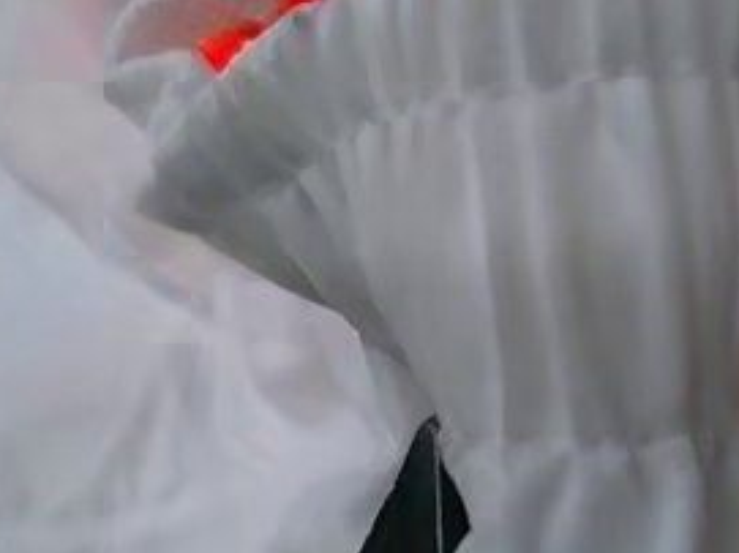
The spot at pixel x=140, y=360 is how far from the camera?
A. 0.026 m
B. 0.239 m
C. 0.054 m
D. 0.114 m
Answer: B
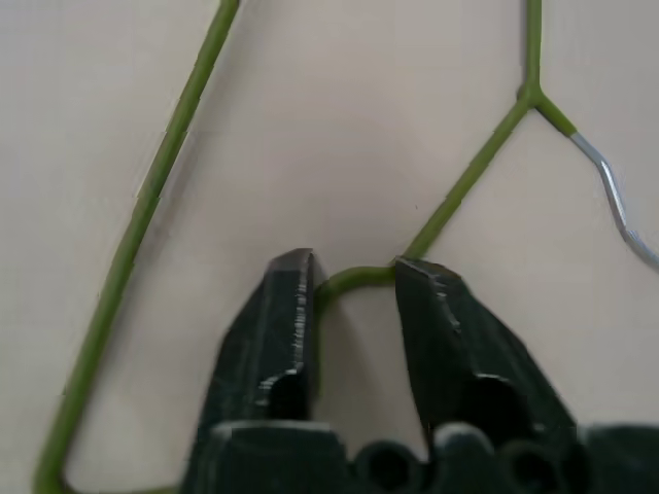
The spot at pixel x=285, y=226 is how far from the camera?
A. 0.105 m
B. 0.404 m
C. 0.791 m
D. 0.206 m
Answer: A
